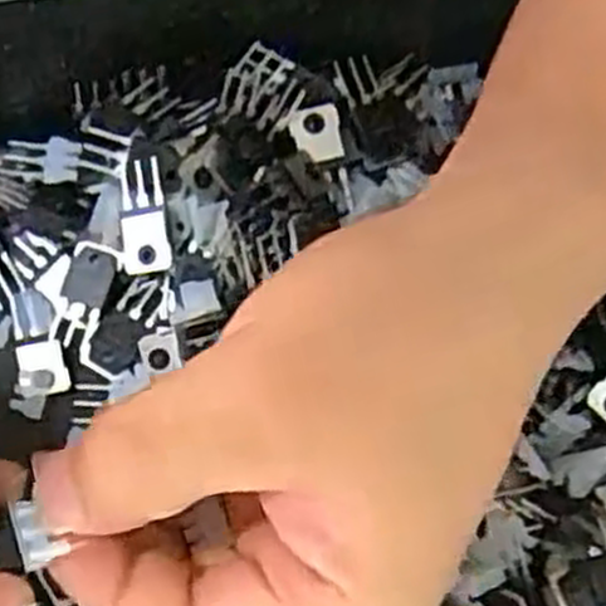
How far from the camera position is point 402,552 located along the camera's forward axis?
0.633 ft

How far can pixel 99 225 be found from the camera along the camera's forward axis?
0.321 meters

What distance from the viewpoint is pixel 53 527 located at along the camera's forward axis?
0.663ft

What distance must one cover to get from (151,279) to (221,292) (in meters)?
0.029

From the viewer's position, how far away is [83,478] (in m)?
0.196

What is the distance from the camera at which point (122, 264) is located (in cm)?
31.6

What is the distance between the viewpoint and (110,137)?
318mm

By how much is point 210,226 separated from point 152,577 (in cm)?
13.6

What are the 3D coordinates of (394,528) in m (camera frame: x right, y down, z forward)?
(0.017, 0.043, 0.192)

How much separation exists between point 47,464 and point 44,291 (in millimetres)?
119

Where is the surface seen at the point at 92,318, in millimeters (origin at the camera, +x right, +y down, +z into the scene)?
(-66, 5, 312)

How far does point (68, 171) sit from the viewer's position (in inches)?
12.57

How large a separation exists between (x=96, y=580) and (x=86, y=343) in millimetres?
122

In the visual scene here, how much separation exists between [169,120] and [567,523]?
0.168 metres

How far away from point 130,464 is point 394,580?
56 mm

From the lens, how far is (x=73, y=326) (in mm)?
314

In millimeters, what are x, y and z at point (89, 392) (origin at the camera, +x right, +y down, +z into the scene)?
(-67, 28, 311)

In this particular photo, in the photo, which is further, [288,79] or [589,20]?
[288,79]

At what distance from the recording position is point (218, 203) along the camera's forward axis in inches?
12.30
